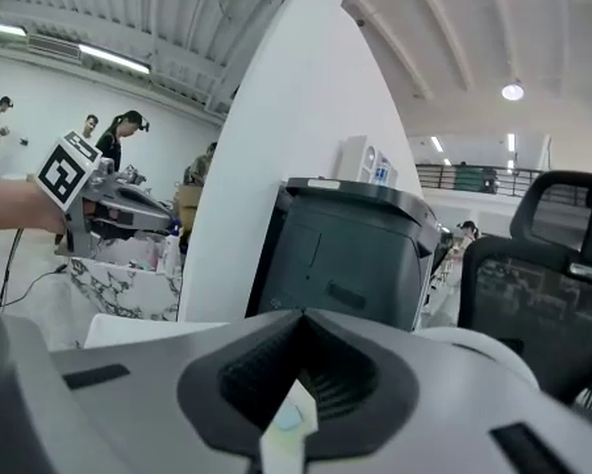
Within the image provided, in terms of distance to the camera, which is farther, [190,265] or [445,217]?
[445,217]

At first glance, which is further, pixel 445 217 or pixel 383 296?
pixel 445 217

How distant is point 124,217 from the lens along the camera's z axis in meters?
0.217

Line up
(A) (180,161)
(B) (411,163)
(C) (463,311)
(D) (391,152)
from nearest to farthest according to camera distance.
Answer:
1. (C) (463,311)
2. (D) (391,152)
3. (B) (411,163)
4. (A) (180,161)

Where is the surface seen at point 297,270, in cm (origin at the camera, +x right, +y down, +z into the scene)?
(0.7, 11.7, 68.8)

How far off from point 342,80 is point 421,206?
1.981m

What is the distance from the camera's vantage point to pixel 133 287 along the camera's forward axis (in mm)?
663

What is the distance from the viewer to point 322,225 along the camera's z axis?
63.6 centimetres

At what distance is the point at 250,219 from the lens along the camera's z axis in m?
0.716

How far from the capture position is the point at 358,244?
544 millimetres

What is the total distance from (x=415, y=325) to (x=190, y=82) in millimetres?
4191

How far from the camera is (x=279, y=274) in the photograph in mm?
752

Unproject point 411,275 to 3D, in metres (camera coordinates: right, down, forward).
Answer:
(0.330, 0.118, 0.523)

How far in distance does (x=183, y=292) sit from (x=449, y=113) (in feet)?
20.925

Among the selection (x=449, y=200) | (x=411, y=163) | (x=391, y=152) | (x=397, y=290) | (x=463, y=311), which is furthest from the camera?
(x=449, y=200)

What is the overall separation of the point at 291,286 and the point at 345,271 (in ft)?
0.728

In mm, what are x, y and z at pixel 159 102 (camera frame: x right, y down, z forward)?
(-2567, -2417, 2745)

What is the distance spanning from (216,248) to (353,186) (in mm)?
495

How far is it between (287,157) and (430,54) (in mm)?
5444

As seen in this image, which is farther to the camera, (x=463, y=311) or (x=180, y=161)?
(x=180, y=161)

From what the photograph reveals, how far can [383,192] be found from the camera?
0.461 meters

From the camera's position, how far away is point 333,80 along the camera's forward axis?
1613 mm

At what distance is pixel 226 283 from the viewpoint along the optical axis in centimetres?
72.4
